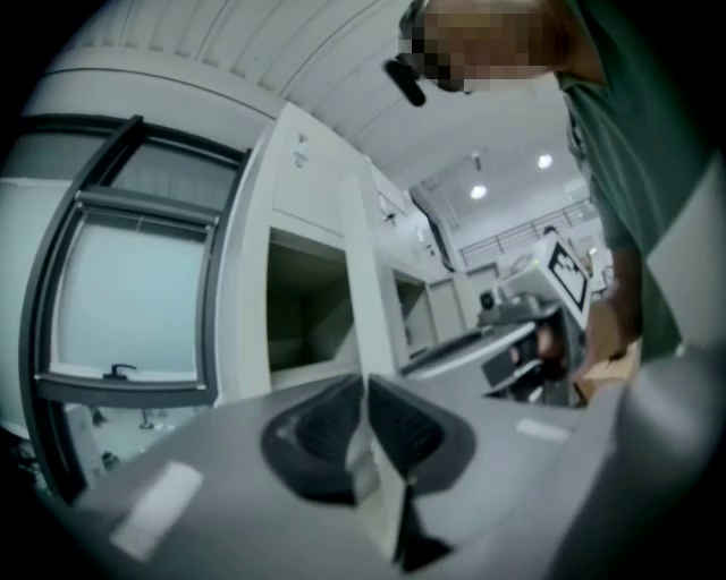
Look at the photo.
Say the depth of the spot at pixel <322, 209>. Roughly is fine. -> 11 inches
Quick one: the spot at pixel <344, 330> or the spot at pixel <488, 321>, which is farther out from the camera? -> the spot at pixel <344, 330>
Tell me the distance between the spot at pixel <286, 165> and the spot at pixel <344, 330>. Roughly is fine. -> 16 inches
